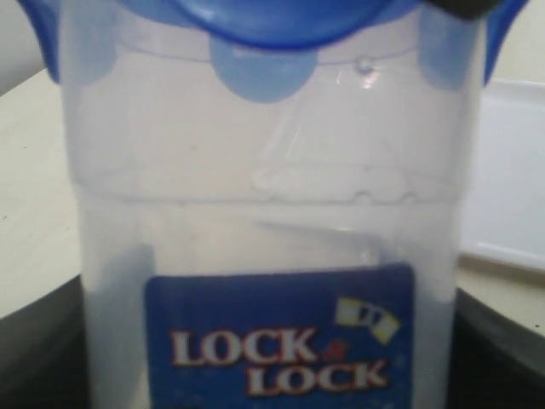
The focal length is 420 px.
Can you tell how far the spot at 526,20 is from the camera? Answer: about 41.0 centimeters
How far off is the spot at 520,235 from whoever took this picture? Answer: about 22.0 centimeters
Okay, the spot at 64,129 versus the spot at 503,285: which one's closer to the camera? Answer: the spot at 503,285
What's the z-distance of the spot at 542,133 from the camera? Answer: about 28.1 centimeters
